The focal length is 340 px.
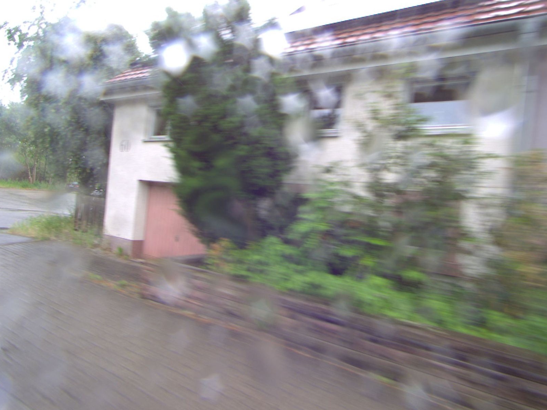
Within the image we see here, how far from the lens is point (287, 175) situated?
464 cm

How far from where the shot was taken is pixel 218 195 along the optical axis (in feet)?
14.8

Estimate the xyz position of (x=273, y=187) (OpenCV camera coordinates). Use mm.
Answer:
(0, -239, 4729)

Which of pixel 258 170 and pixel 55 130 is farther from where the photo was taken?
pixel 55 130

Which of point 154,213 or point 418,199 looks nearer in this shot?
point 418,199

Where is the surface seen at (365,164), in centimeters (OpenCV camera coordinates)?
(123, -52, 448)

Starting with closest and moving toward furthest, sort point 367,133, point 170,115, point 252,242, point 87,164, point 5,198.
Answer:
point 367,133
point 170,115
point 252,242
point 87,164
point 5,198

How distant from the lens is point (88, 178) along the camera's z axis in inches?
419

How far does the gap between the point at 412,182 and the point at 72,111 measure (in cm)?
954

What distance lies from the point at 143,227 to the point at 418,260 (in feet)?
22.8

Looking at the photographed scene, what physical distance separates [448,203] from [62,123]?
9.55 meters

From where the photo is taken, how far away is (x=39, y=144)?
34.9ft

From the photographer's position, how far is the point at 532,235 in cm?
314

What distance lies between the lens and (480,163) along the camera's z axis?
374 centimetres

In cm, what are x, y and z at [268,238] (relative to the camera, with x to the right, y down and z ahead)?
(-8, 52, 540)

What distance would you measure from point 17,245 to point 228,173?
601 centimetres

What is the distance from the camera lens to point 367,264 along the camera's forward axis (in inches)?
145

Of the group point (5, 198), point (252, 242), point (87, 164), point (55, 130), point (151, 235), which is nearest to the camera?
point (252, 242)

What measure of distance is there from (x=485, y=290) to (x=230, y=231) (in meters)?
3.33

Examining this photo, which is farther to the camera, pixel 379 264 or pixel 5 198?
pixel 5 198

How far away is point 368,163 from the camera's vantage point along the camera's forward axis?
4.44 m

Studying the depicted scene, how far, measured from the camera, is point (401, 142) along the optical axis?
3.91 metres

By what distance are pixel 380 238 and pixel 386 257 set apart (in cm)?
57
